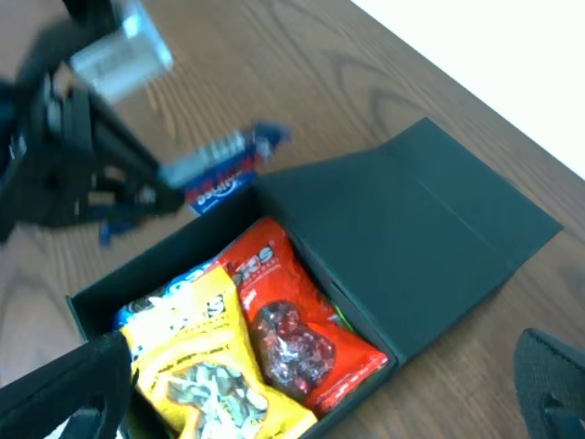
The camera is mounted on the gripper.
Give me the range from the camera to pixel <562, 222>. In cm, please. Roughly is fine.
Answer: Somewhere near 40 cm.
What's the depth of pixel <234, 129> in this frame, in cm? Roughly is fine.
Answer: Estimated at 51 cm.
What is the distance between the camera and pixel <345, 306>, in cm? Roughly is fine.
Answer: 32 cm from the camera.
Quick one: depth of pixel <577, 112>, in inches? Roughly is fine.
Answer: Looks like 16 in.
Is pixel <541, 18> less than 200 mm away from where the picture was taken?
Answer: no
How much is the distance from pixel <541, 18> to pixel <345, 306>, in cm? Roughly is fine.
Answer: About 36 cm apart.
